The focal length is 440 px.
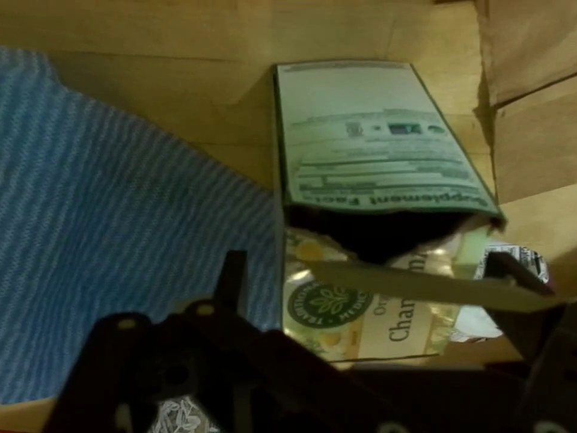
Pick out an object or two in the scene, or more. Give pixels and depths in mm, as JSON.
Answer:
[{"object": "box", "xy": [372, 139], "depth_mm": 136}]

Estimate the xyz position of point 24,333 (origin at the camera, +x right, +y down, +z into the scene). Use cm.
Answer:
(-13.8, 6.1, 22.8)

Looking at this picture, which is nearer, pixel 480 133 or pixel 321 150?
pixel 321 150

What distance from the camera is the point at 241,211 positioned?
0.261m

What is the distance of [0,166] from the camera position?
205 millimetres

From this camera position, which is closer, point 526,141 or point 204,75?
point 204,75

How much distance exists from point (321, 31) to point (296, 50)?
15mm

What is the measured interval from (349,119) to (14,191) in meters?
0.166

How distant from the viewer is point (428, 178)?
0.119 m

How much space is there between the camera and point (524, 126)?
24.1 cm

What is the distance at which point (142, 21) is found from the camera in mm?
194

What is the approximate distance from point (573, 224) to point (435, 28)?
0.179m

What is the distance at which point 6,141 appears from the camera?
20.2 cm

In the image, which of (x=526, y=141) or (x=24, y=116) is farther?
(x=526, y=141)

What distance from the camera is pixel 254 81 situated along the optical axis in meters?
0.216

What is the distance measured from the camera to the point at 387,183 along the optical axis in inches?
4.62

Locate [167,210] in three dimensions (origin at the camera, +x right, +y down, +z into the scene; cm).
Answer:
(-6.9, -0.3, 25.0)

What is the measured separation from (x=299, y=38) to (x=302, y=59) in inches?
0.40
